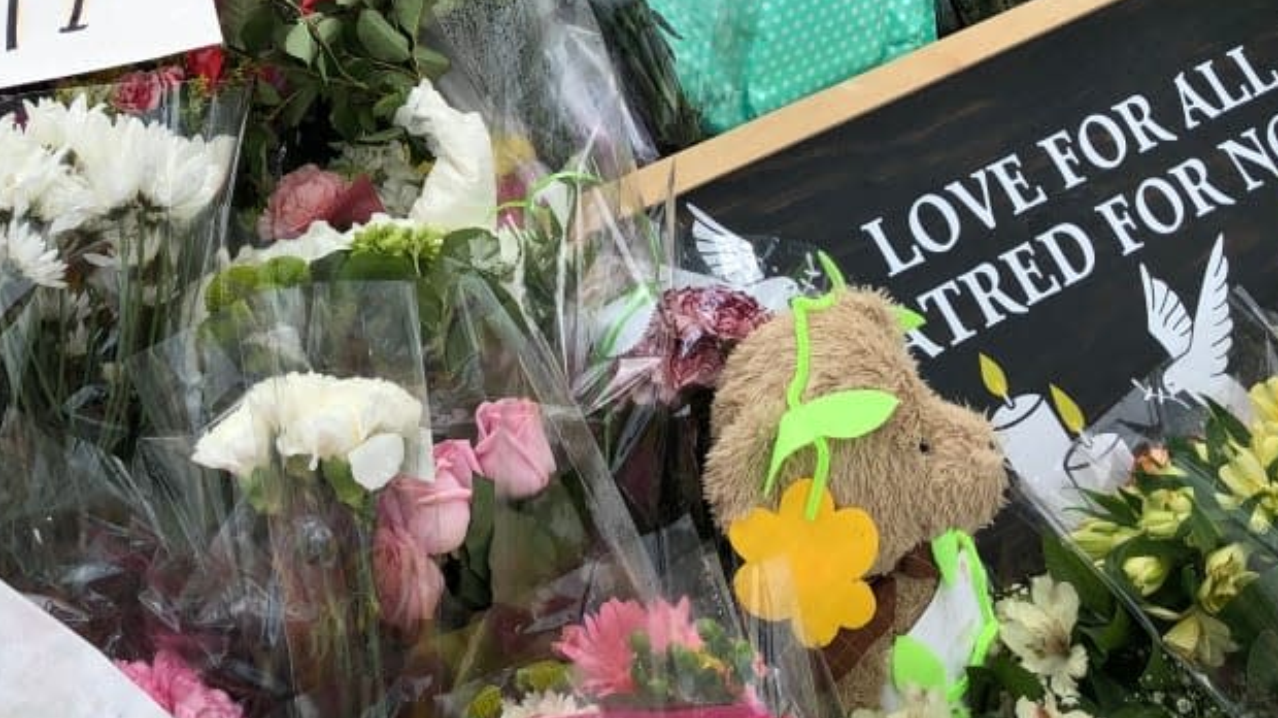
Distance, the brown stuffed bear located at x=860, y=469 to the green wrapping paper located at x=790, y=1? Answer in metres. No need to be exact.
0.4

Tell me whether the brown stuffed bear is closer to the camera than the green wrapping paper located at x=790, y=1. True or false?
true

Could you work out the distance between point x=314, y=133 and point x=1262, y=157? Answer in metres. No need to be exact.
0.6

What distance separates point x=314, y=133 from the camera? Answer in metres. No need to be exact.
1.6

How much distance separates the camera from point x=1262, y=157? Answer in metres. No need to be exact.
1.7

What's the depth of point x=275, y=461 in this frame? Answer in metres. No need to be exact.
1.2

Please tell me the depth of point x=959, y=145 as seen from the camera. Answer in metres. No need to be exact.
1.6

